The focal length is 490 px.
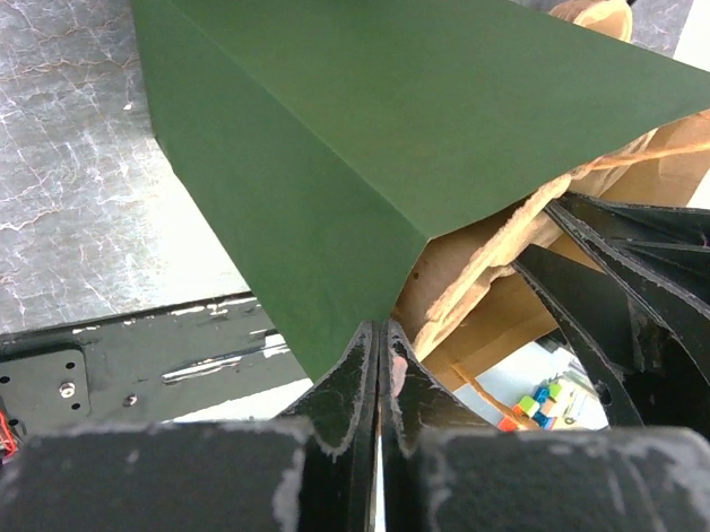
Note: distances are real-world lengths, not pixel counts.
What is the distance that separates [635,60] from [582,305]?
0.10m

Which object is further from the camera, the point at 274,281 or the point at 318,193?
the point at 274,281

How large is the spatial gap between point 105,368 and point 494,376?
0.59 m

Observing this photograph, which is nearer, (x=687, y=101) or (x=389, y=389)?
(x=389, y=389)

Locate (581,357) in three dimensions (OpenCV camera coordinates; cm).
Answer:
(10.2, 4.1, 21.4)

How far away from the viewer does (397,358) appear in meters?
0.11

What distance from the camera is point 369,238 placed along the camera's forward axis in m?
0.13

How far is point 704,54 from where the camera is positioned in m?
0.67

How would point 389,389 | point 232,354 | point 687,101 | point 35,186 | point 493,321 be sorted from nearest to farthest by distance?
point 389,389 < point 687,101 < point 493,321 < point 35,186 < point 232,354

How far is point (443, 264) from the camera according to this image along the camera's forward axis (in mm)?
133

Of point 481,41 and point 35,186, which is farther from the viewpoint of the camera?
point 35,186

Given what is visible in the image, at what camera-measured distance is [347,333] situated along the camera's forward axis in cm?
16.4

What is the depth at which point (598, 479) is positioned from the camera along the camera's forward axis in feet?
0.10

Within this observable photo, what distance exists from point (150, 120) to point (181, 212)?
0.07 meters

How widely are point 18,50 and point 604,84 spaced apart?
31.8 cm

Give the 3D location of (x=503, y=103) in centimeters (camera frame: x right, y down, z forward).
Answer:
(4.9, -5.4, 15.8)

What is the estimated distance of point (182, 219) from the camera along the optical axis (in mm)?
393

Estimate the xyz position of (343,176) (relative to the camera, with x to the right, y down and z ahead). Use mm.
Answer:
(-3, -25, 137)

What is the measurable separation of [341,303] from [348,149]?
0.05 meters

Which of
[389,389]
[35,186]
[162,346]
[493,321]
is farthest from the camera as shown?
[162,346]

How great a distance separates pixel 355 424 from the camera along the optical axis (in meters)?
0.07

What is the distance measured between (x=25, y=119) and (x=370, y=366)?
1.031 ft

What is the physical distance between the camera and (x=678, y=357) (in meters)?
0.20
